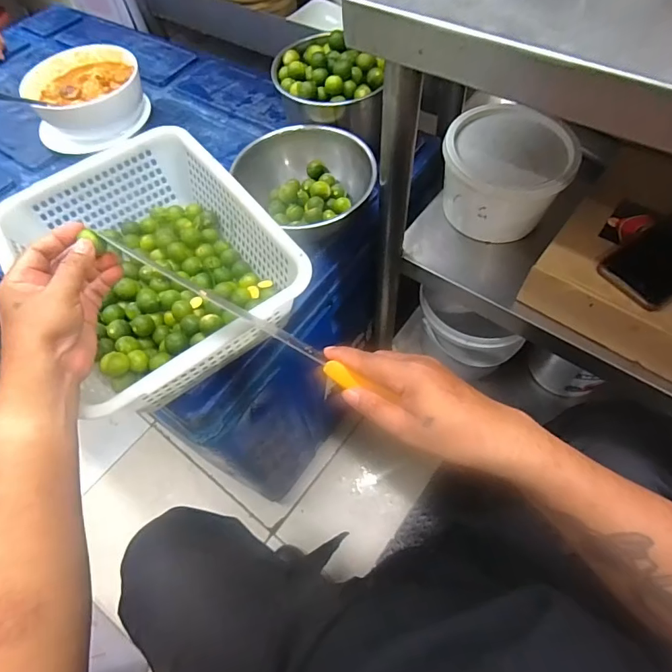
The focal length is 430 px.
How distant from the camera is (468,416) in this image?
12.30 inches

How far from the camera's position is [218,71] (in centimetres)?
83.9

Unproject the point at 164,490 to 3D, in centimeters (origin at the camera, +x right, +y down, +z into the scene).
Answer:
(-38.6, 34.8, 97.4)

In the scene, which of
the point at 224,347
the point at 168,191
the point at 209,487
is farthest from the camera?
the point at 209,487

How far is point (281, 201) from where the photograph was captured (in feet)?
1.984

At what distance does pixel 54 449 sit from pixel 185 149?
1.363 feet

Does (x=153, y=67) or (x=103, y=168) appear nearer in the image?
(x=103, y=168)

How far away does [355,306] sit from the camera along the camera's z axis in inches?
27.87

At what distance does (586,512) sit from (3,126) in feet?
3.522

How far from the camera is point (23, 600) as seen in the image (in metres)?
0.279

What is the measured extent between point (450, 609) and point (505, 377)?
1.720 ft

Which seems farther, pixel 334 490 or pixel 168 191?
pixel 334 490

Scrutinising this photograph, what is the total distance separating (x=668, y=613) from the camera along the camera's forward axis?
314 mm

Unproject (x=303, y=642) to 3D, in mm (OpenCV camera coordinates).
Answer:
(-35, 328, 462)

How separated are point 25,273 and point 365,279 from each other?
0.438 metres

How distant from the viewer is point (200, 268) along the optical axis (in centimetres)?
56.4

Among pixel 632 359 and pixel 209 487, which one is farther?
pixel 209 487

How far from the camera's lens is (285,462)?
0.793m

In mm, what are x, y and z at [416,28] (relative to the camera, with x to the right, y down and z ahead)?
(64, -243, 342)

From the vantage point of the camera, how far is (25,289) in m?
0.353

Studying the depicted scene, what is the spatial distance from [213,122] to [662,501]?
0.807 m

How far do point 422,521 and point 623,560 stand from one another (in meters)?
0.618

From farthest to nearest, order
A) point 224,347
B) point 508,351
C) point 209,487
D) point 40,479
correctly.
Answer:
1. point 209,487
2. point 508,351
3. point 224,347
4. point 40,479
